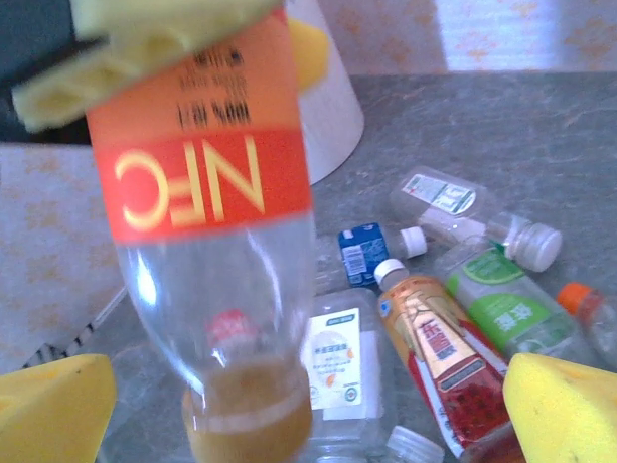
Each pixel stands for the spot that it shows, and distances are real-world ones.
distance point 398,335 to point 437,112 ... 361mm
point 437,112 distance from viewpoint ... 559mm
d(point 103,94, point 58,392) ... 62mm
camera range to point 398,335 ... 331mm
proximity winner point 103,94 vs point 578,69 ... point 103,94
closer to camera (point 237,411 vs point 58,392) ... point 58,392
point 97,319 distance from lens ... 709mm
